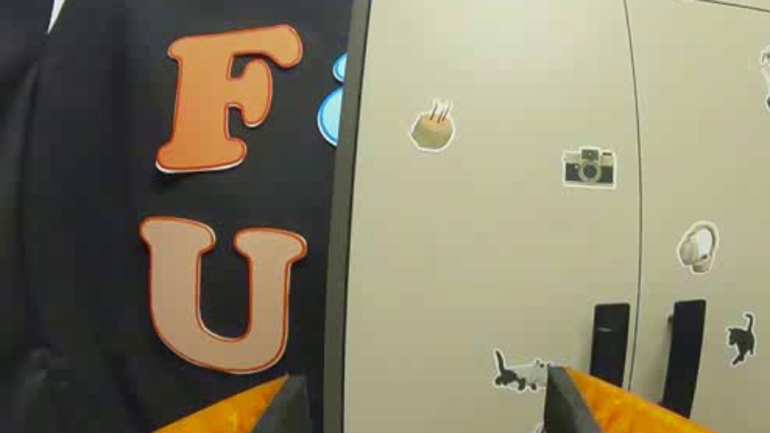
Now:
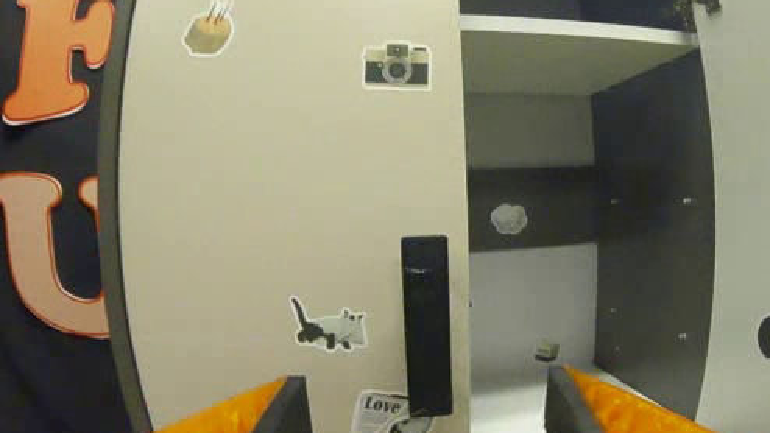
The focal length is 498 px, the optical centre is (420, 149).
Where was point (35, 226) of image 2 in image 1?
[182, 268]
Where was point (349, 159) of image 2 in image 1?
[552, 242]
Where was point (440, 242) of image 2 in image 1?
[624, 308]
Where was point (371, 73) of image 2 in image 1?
[570, 174]
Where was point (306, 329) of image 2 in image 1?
[503, 374]
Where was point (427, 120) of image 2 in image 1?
[614, 213]
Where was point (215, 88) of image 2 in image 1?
[439, 178]
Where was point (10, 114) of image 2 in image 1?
[163, 162]
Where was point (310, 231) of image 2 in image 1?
[517, 298]
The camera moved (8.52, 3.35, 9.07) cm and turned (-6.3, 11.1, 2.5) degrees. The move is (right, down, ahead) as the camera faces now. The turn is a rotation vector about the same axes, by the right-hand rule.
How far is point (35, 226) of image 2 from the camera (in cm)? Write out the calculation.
In image 1: (182, 268)
Lens distortion: too large to triangulate
Depth ≈ 72.1 cm
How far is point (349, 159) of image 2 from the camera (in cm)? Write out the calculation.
In image 1: (552, 242)
Lens distortion: too large to triangulate
Depth ≈ 35.0 cm
